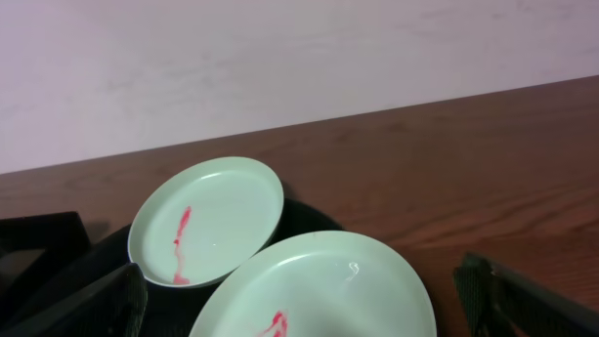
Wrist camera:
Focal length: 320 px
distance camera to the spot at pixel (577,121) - 44.8 centimetres
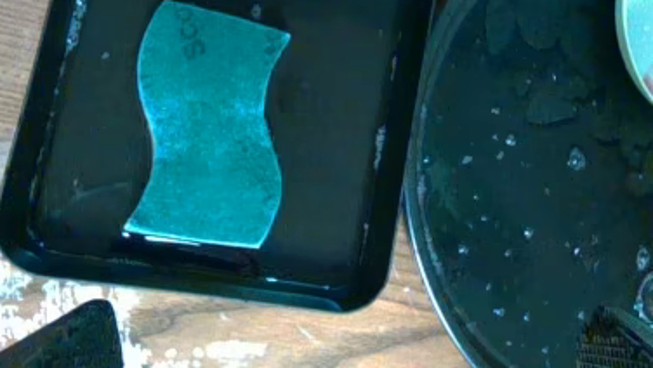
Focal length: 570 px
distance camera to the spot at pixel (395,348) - 34.9 centimetres
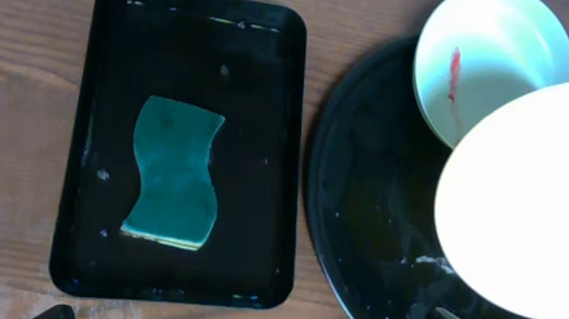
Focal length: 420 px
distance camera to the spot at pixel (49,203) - 33.5 centimetres
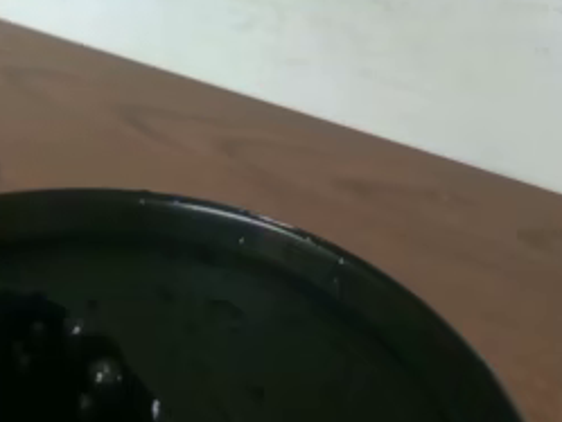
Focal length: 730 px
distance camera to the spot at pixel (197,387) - 33.2 centimetres
